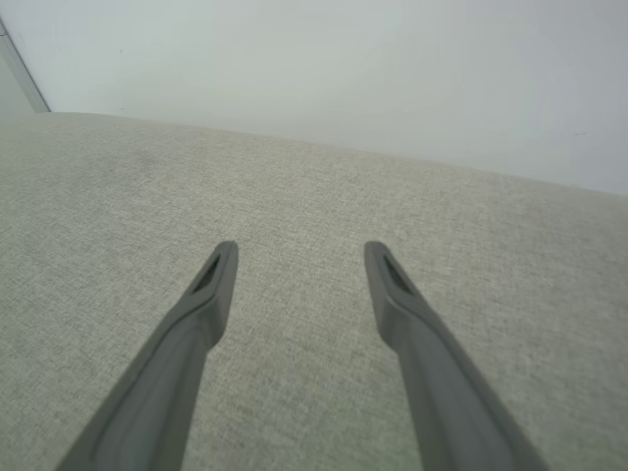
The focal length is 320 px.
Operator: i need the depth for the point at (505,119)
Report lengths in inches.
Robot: That's 14.9 inches.
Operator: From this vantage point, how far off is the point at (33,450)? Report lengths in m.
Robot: Approximately 0.106 metres.
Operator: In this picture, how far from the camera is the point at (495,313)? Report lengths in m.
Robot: Maybe 0.147 metres.
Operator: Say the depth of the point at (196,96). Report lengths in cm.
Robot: Maybe 52.6 centimetres.
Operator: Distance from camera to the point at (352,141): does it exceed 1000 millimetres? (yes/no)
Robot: No.
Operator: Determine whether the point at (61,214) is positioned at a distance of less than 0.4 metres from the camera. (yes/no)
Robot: Yes.
